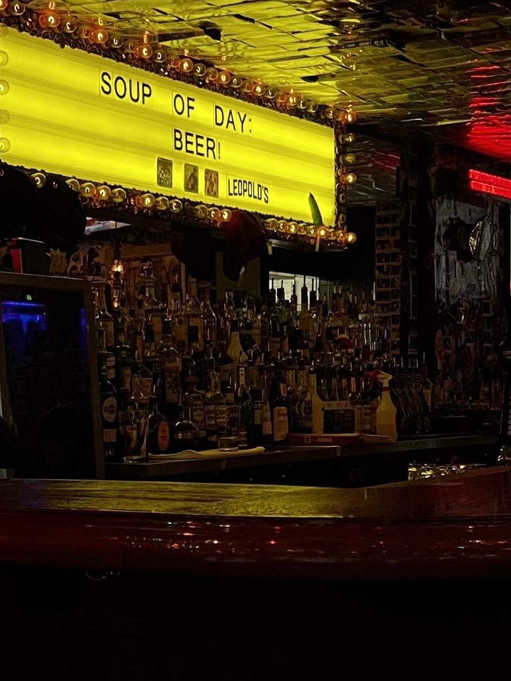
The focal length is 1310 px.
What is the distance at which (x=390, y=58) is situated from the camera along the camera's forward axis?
277 inches

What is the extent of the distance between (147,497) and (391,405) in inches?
198

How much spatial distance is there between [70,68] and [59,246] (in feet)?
3.49

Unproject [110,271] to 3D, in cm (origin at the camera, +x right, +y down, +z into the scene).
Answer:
(-66, -31, 595)

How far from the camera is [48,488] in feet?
7.97

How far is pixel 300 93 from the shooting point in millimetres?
7517

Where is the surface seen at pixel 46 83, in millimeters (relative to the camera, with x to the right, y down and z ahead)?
(-870, -1070, 5423)

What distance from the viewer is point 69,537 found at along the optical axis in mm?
1763

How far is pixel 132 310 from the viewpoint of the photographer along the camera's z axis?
574 cm

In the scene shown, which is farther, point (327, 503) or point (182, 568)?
point (327, 503)

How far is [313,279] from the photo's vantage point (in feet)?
44.4

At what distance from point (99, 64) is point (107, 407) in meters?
1.62

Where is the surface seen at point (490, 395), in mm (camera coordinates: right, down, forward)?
(1706, 402, 9538)

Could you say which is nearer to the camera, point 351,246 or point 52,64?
point 52,64

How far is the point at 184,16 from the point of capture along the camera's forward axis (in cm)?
615

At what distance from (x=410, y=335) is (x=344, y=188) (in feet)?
5.03

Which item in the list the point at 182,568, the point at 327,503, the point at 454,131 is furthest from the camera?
the point at 454,131

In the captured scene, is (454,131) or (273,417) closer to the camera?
(273,417)

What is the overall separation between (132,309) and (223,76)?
61.6 inches

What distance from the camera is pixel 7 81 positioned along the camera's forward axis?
522 cm

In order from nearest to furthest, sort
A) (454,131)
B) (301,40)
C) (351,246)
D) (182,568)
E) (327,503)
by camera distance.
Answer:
(182,568)
(327,503)
(301,40)
(454,131)
(351,246)

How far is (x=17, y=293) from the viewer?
13.9 ft

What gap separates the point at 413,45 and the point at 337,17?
2.36 ft
